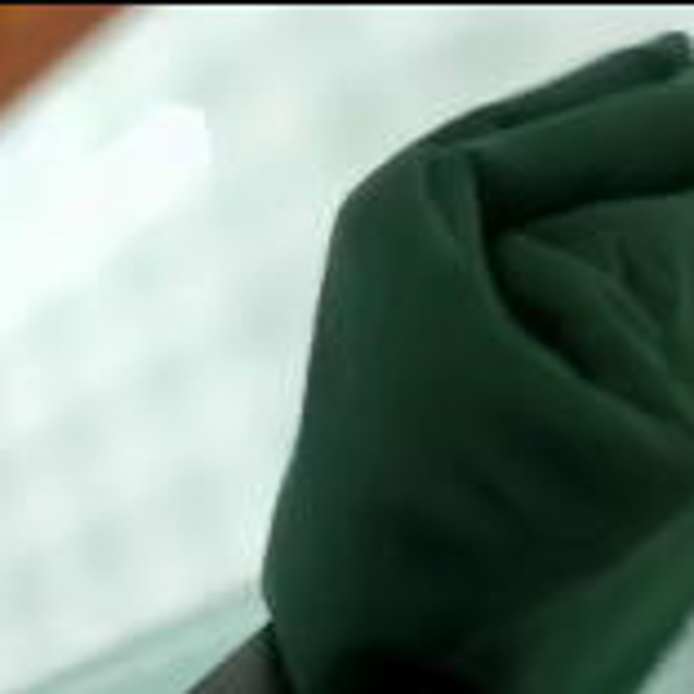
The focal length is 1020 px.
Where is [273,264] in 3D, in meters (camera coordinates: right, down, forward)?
(-0.040, -0.044, 0.556)

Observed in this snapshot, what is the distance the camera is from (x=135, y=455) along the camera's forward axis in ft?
1.952

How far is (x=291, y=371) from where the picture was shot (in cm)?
54.5

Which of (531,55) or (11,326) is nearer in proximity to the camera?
(531,55)

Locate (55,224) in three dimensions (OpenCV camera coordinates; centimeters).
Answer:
(-18.1, -7.6, 63.9)

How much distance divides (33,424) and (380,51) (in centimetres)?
31.1

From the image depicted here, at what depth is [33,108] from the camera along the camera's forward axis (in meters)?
0.653

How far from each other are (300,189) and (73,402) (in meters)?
0.199

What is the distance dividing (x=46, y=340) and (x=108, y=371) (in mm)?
56

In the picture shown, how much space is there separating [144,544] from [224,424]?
0.092 meters

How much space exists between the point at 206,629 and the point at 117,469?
0.111 meters

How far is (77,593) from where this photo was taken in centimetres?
61.1

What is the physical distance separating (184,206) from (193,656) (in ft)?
0.841

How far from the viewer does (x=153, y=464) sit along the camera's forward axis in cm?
58.8

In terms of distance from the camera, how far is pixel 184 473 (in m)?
0.576

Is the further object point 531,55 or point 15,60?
point 15,60

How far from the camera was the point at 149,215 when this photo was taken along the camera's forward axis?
0.602 metres

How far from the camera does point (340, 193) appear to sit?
53.9 centimetres

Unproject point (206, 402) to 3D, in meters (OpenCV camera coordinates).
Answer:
(-0.079, 0.031, 0.571)

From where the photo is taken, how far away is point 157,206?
0.599 m
